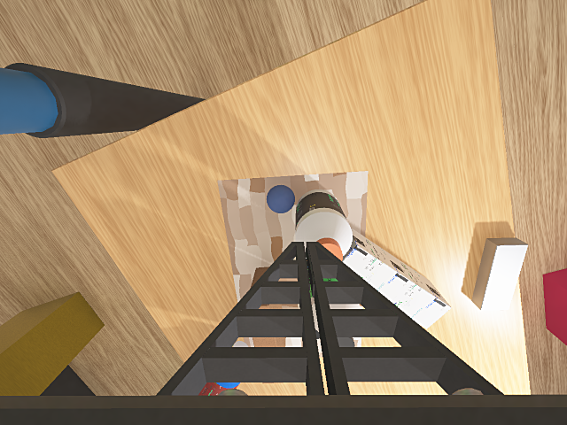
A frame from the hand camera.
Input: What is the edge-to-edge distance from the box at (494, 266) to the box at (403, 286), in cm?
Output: 7.3 cm.
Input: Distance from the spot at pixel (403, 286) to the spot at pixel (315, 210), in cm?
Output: 16.9 cm.
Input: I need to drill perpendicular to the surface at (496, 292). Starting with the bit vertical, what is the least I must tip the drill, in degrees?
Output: 0 deg.
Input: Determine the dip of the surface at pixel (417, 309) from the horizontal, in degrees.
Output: 0 deg.
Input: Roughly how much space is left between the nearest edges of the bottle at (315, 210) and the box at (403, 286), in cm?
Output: 1.8 cm.
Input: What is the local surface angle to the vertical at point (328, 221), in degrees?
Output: 36 deg.
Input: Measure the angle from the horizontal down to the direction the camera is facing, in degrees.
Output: 69 deg.
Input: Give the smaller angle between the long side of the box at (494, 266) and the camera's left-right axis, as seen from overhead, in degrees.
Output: 87 deg.
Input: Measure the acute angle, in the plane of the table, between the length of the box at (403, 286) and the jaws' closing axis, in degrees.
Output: 34 deg.
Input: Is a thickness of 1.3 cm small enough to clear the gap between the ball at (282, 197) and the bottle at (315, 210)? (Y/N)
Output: N.
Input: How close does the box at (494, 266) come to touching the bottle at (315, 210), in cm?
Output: 22.3 cm.
